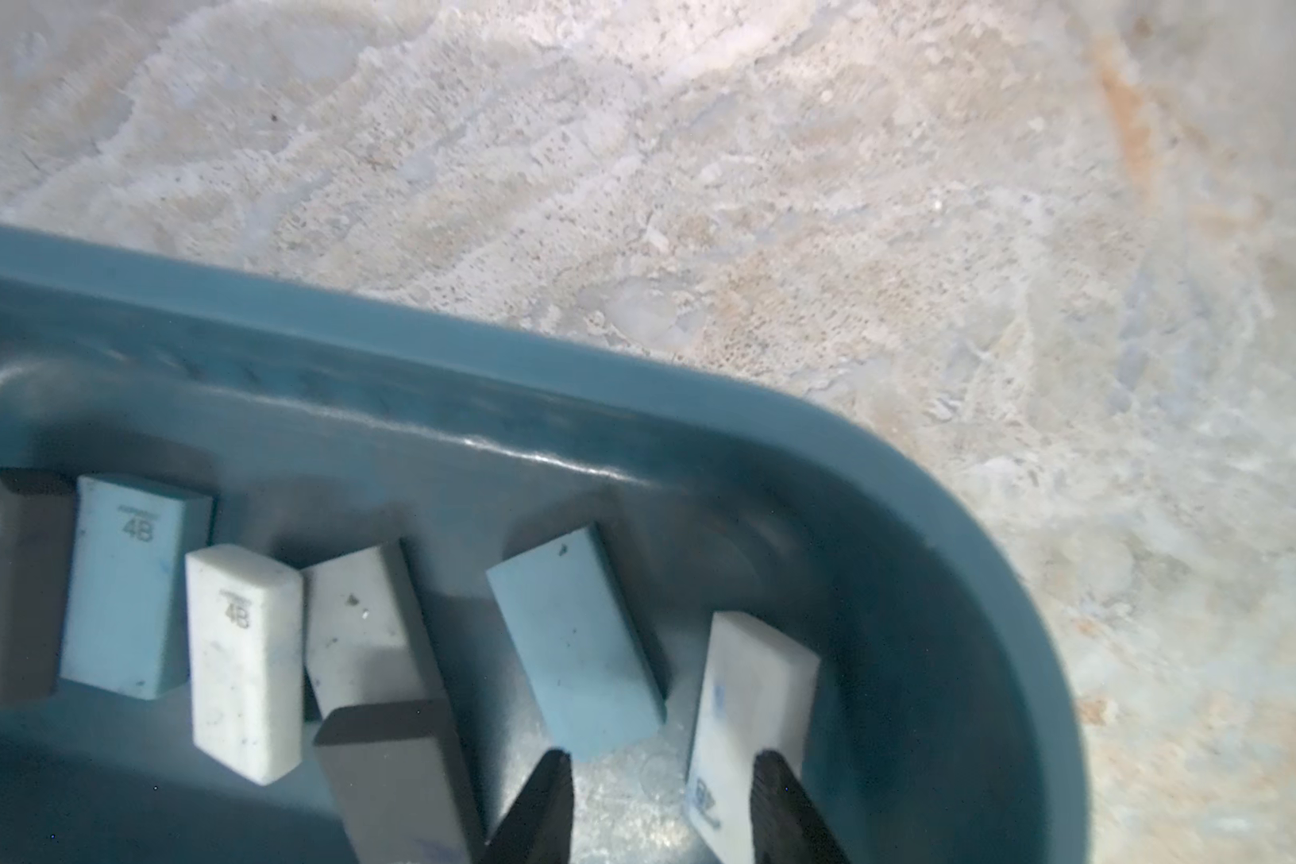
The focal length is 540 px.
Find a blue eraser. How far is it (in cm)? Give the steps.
Location: (141, 521)
Endpoints: (120, 693), (146, 480)
Apparent size = sqrt((146 - 120)^2 + (693 - 480)^2) = 215 px
True size: about 4.6 cm
Depth = focal length * true size / apparent size = 540 * 4.6 / 215 = 11.6 cm
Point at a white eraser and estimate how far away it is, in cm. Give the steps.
Location: (242, 587)
Endpoints: (244, 549), (244, 776)
Apparent size = 776 - 549 = 227 px
True size: about 4.6 cm
Depth = focal length * true size / apparent size = 540 * 4.6 / 227 = 10.9 cm
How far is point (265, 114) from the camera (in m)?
0.122
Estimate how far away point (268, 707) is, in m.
0.113
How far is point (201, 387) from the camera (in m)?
0.122
